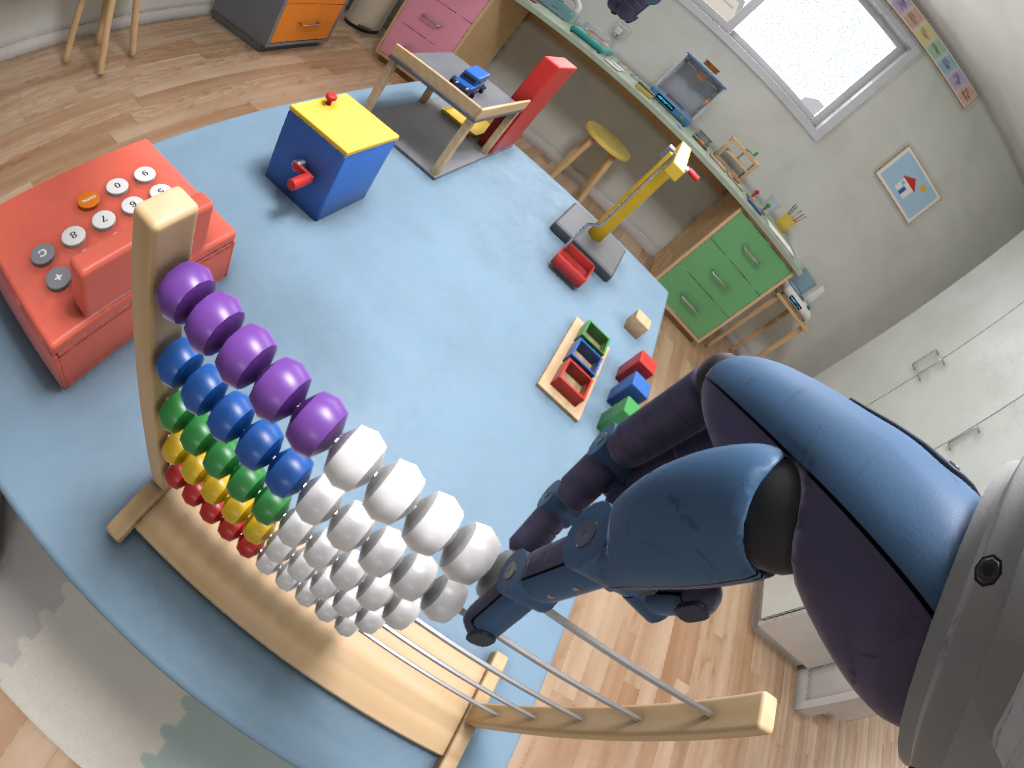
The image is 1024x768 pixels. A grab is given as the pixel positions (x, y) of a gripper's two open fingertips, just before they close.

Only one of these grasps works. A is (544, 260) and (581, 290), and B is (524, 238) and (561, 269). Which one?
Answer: A

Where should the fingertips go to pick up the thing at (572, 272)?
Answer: [[547, 259], [578, 292]]

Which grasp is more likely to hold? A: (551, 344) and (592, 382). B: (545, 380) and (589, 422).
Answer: A

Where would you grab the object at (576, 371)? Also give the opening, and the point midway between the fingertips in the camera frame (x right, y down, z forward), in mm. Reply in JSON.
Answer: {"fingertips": [[548, 357], [591, 397]], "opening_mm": 90, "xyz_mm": [86, -9, 707]}

